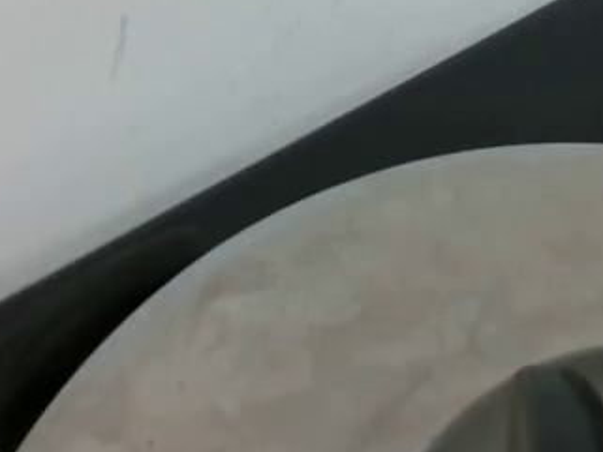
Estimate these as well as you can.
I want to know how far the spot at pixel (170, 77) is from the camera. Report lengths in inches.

about 18.5 in

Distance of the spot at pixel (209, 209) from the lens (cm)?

about 49.7 cm

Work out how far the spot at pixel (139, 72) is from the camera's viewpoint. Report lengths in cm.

about 45.8 cm

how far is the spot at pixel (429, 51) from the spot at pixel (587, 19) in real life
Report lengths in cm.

about 9.4 cm

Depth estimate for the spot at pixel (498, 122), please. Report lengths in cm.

about 52.9 cm

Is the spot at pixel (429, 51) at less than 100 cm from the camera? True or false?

true

